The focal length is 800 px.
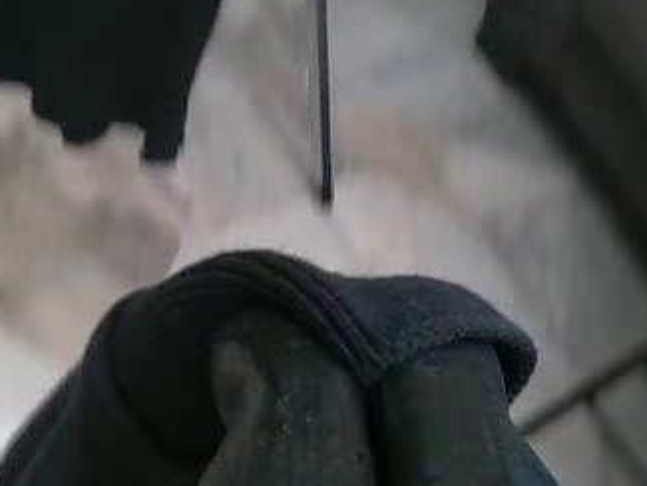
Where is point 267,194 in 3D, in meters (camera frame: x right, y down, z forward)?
(-0.078, -0.067, 1.106)

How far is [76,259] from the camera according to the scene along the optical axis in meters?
0.923

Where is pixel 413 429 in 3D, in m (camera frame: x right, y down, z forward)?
(0.008, 0.016, 0.068)

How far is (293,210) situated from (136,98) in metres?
0.346

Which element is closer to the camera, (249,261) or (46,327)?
(249,261)

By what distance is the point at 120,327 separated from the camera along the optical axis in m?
0.113

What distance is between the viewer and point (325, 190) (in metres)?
1.121

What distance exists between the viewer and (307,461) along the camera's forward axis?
0.062 meters

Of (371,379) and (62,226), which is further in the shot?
(62,226)

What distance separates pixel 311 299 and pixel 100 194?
947mm

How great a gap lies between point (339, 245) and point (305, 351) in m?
1.024

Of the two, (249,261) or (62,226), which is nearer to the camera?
(249,261)

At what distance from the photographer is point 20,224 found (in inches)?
36.22

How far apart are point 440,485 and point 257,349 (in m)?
0.025

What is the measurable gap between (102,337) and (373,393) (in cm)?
5.7

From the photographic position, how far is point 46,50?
79.2 centimetres

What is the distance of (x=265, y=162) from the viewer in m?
1.137

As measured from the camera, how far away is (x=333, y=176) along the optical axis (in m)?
1.177

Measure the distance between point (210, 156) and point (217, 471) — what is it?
3.470 ft

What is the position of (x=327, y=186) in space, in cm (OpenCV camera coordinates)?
(0.4, -7.8, 111.6)

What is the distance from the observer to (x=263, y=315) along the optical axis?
3.40 inches
